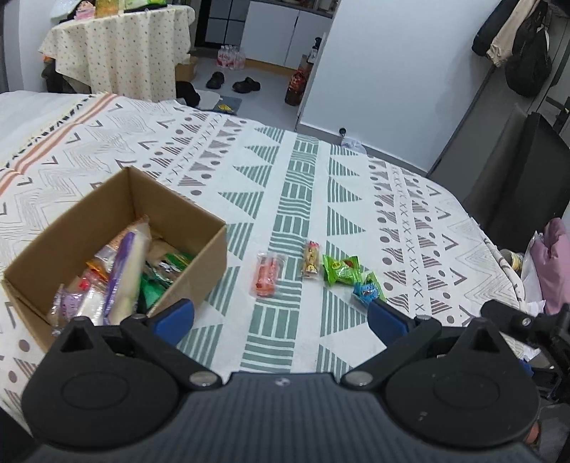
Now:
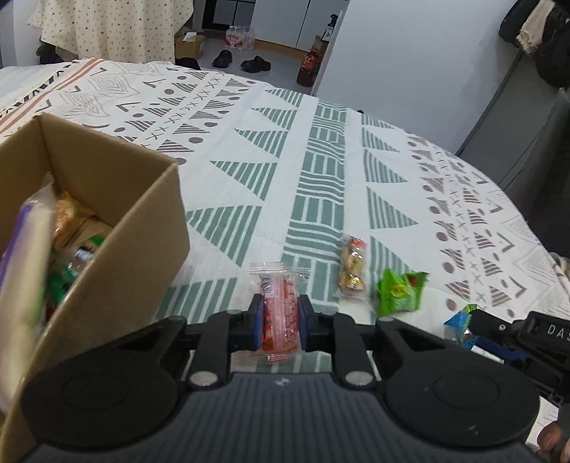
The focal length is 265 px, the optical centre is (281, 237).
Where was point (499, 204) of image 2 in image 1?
[448, 211]
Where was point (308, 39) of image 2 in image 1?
[295, 58]
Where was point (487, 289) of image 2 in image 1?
[424, 277]
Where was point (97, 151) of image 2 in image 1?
[159, 194]
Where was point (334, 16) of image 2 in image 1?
[318, 39]
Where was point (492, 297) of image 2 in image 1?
[428, 283]
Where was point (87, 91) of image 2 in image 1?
[109, 127]
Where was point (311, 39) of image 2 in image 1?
[298, 58]
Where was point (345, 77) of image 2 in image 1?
[328, 98]
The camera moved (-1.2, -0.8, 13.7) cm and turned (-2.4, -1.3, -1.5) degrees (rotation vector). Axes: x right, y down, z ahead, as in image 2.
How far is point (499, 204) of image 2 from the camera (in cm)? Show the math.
Same point in image 1: (448, 211)
Lens distortion: too large to triangulate
Estimated depth: about 37.0 cm
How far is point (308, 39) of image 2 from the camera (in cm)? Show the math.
Same point in image 1: (295, 58)
Lens distortion: too large to triangulate
Estimated depth: about 189.6 cm
